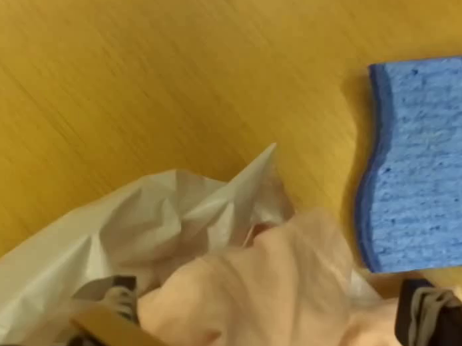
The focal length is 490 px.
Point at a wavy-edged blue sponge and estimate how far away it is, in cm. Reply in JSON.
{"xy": [443, 95], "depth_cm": 24.9}
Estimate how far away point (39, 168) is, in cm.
28.0
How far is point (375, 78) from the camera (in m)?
0.251
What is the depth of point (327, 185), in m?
0.275
